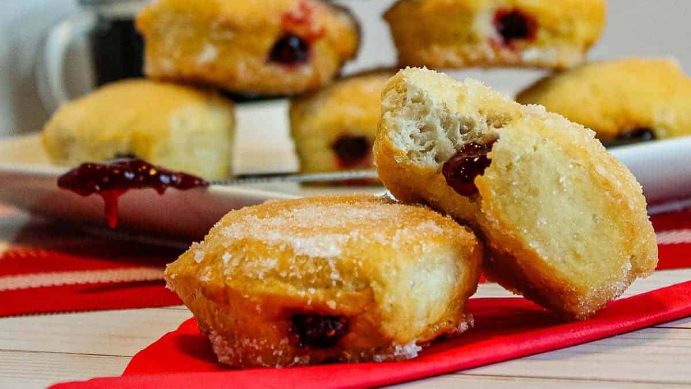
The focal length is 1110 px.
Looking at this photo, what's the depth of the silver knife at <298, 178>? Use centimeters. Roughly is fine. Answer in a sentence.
I'd estimate 43 cm.
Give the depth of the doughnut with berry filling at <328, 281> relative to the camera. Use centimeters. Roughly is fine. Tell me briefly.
28 cm or so.
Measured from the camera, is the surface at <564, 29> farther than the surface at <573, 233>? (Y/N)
Y
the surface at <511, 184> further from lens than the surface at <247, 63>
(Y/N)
N
